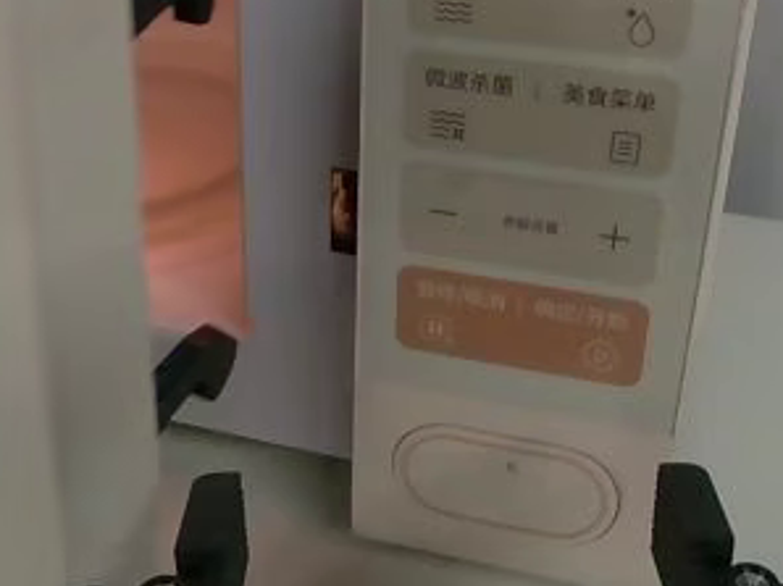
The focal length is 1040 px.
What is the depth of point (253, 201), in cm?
26.4
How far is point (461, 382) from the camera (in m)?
0.254
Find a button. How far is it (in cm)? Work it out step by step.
Location: (508, 484)
Opposite edges: (396, 463), (621, 504)
Span in pixels = √((621 - 396)² + (504 - 463)²) = 229 px
Physical span ≈ 5.7 cm
Distance = focal length × physical span / span in pixels = 1040 × 5.7 / 229 = 25.9 cm
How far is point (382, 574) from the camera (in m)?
0.289
